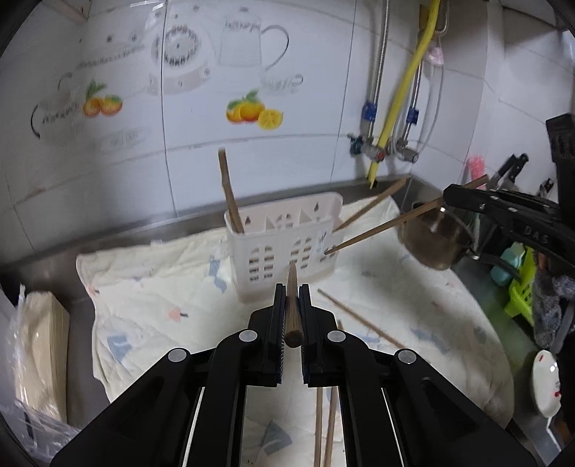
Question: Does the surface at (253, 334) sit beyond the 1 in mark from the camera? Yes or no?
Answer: Yes

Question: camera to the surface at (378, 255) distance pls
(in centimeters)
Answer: 48.4

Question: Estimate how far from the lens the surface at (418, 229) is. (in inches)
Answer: 17.8

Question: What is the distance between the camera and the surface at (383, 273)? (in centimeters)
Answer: 44.2

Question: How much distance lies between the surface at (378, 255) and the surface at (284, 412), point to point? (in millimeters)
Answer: 376

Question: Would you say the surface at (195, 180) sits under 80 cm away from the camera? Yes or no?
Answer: Yes

